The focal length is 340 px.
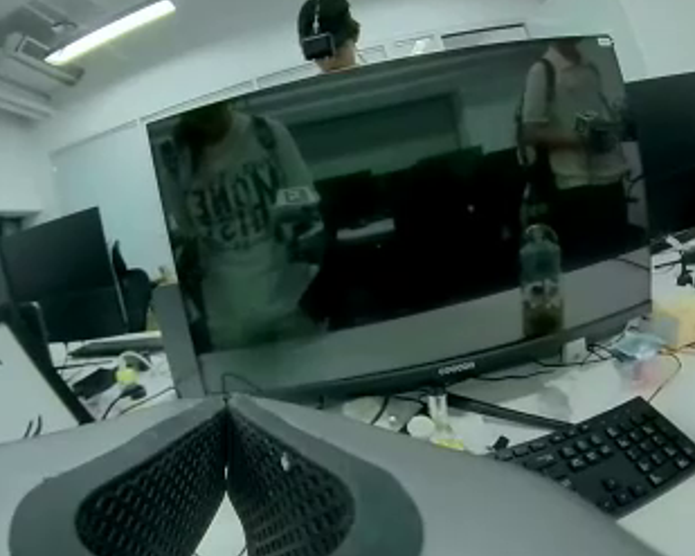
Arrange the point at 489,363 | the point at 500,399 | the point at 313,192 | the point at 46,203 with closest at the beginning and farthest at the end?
the point at 313,192, the point at 489,363, the point at 500,399, the point at 46,203

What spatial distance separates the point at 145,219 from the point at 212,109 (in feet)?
10.163

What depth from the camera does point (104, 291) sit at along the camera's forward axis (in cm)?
74.3

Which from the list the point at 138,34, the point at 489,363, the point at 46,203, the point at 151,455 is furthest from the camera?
the point at 46,203

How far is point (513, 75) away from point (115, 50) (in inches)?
148.20

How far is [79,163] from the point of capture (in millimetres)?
2664

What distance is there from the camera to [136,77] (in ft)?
8.352

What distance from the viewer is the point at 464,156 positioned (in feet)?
1.214

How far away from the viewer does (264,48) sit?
8.577ft

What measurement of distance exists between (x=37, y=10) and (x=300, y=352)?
3.398 m

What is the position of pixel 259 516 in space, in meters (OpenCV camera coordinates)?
(-0.021, 0.072, 0.091)

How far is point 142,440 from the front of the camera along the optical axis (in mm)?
70

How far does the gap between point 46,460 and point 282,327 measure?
33.6cm

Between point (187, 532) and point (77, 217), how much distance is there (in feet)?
3.064

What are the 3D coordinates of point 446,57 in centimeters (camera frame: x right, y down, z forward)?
(12.4, -23.6, 34.7)

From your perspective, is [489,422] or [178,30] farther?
[178,30]

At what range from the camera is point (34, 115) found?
7.506ft

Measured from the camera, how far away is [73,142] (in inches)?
102.44

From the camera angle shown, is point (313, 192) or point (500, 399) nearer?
point (313, 192)

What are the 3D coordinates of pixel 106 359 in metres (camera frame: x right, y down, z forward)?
(-0.708, 0.275, 0.857)

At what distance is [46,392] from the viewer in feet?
0.707

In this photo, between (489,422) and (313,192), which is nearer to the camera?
(313,192)

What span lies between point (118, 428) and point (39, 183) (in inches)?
165.88
